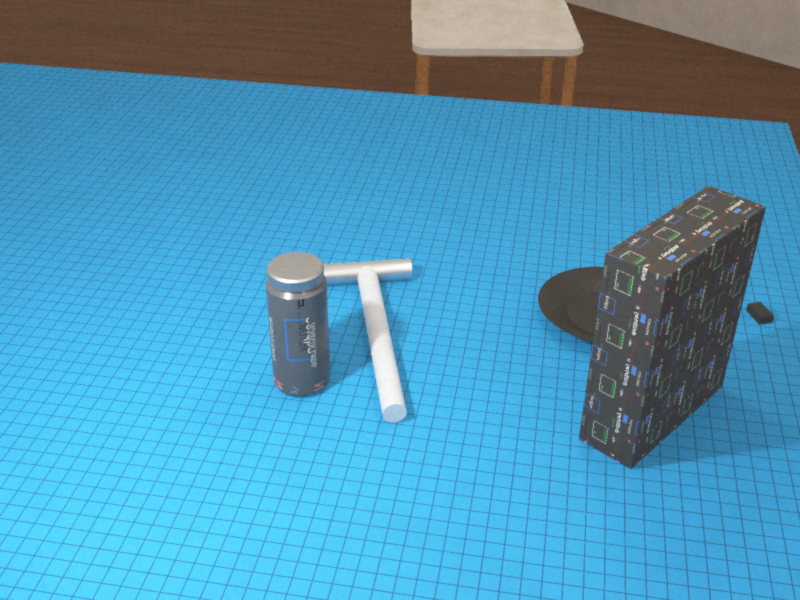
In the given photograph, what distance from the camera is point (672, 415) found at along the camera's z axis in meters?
0.99

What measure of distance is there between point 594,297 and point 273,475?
0.47m

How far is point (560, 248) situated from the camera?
1.31 meters

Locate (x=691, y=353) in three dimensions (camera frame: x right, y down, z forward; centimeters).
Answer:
(28.1, 5.2, 95.8)

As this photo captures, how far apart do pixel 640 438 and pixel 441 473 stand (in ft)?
0.63

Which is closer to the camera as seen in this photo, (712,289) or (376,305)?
(712,289)

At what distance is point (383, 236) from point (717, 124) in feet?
2.15

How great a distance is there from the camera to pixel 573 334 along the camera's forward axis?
3.669 ft

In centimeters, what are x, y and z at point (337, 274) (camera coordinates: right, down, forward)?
(-7.6, -3.1, 121.4)

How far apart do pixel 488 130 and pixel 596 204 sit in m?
0.28

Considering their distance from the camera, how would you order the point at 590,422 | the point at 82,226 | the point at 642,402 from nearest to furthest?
1. the point at 642,402
2. the point at 590,422
3. the point at 82,226

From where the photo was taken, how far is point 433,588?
846 mm

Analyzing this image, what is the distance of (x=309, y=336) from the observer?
1.01m

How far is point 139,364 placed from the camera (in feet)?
3.60

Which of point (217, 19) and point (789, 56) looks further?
point (217, 19)

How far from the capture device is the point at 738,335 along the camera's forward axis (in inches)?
45.26

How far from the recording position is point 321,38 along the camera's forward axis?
3885 millimetres
